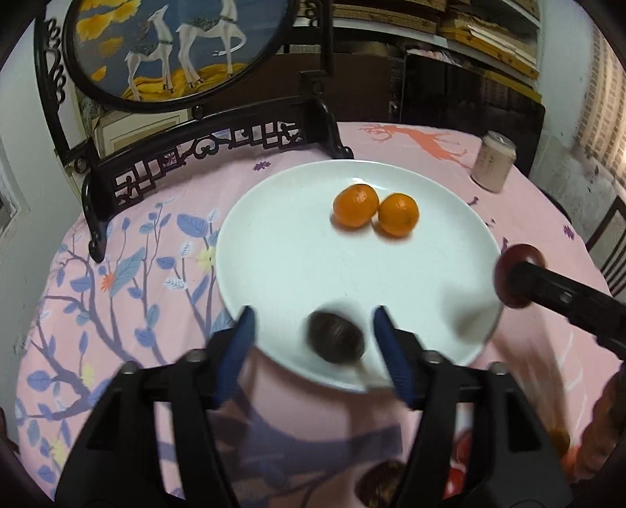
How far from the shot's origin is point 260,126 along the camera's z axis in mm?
317

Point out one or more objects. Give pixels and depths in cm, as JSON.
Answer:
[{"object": "dark brown passion fruit", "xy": [335, 340], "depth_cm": 13.4}, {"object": "white plate", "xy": [297, 250], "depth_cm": 21.6}, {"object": "plum", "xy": [504, 277], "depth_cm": 10.6}]

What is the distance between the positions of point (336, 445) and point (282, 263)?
0.493 feet

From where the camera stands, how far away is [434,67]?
1.60 meters

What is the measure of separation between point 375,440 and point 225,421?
3.89 inches

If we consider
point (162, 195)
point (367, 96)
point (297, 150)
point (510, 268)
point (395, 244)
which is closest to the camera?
point (510, 268)

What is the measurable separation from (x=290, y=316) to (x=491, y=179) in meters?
0.36

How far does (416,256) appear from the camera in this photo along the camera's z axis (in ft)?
0.69

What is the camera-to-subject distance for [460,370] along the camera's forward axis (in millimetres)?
65

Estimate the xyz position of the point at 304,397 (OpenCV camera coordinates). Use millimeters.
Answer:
(-6, 99, 137)

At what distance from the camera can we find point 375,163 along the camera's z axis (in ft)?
0.90

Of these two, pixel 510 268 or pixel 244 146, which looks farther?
pixel 244 146

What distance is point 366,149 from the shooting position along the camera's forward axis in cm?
37.4

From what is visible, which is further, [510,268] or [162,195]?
[162,195]

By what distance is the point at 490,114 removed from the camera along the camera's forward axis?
1.22 metres

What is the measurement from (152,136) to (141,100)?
0.06m

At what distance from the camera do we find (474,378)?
0.202 ft

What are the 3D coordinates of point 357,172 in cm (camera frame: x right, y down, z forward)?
(5.4, -9.2, 27.8)
